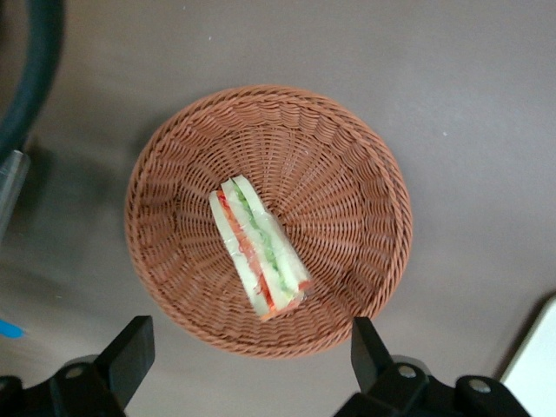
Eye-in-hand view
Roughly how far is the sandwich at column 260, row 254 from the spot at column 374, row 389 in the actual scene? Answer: Roughly 21.0 centimeters
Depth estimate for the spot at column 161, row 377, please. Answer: Roughly 46.7 centimeters
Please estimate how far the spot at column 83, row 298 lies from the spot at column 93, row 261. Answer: Roughly 5.8 centimeters
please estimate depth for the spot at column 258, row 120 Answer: Roughly 34.5 centimeters
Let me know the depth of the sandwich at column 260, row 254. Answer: Roughly 30.1 centimeters
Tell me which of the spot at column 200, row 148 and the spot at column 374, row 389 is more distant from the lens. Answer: The spot at column 200, row 148
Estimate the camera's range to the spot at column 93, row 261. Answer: Roughly 42.6 centimeters
